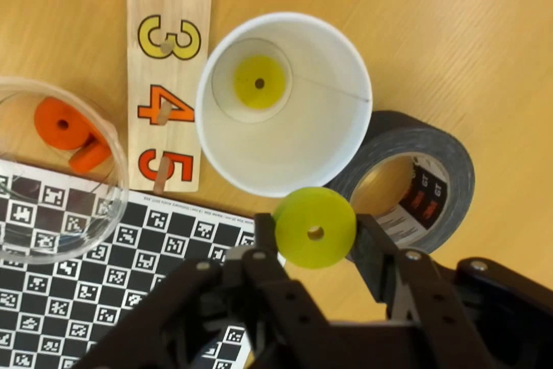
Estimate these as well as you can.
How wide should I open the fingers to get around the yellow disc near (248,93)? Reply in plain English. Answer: The yellow disc near (248,93) is roughly 3.8 cm across.
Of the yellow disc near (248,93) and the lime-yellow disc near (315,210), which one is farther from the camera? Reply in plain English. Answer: Of the lime-yellow disc near (315,210) and the yellow disc near (248,93), the one farther from the camera is the yellow disc.
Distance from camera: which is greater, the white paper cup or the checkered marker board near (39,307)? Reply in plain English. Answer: Of the white paper cup and the checkered marker board near (39,307), the more distant from the viewpoint is the checkered marker board.
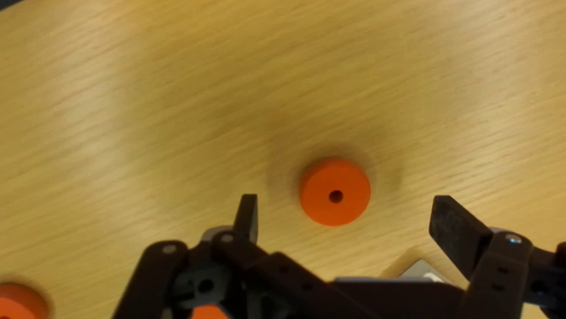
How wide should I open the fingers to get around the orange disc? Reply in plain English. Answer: The orange disc is roughly 3.6 cm across.
